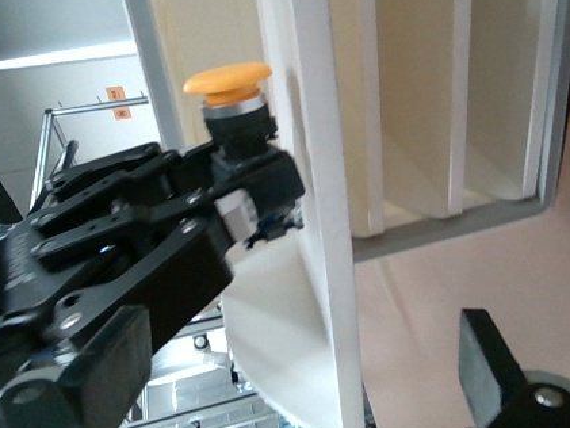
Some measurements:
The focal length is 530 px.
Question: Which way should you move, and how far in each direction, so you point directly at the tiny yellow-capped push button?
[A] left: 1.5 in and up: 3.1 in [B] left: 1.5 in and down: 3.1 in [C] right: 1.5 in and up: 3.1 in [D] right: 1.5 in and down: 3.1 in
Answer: A

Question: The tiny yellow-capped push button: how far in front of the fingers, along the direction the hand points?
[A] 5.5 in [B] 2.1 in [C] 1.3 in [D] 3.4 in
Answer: D

